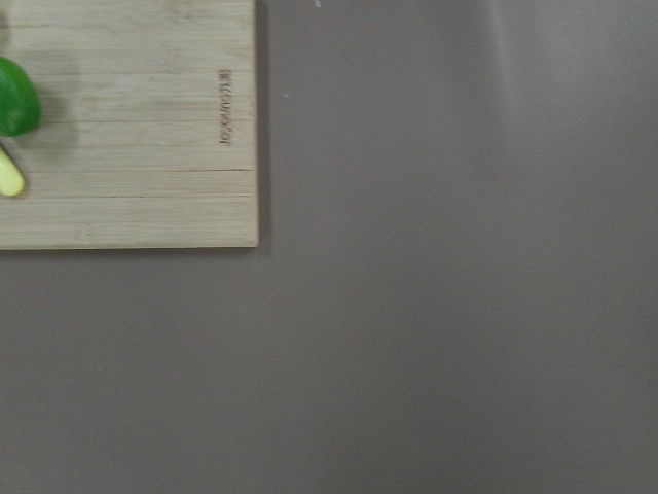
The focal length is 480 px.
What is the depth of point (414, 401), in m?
0.393
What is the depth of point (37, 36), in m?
0.423
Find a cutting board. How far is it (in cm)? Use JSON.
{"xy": [124, 124], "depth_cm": 41.5}
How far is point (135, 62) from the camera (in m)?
0.422
